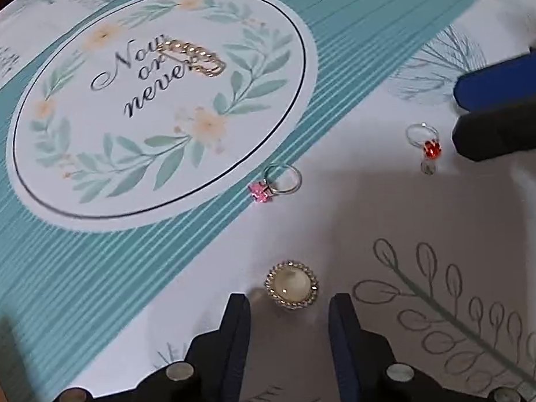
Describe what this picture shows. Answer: A black two-fingered gripper is over a white and teal printed surface with small pieces of jewellery on it, including a round pearl-like piece, two small rings with pink and red decorations, and a pearly pin or clip.
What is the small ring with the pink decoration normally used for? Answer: It is normally worn as jewellery.
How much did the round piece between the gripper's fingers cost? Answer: I can't tell its price from the photo.
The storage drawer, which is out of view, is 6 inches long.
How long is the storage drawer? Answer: The storage drawer is 6 inches long.
Edge to edge, how wide is the pearl brooch @ <291, 285>? Answer: 2 cm.
